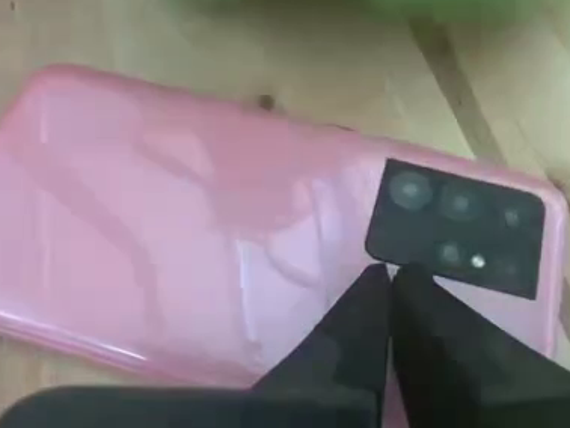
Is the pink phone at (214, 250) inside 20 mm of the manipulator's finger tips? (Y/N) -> N
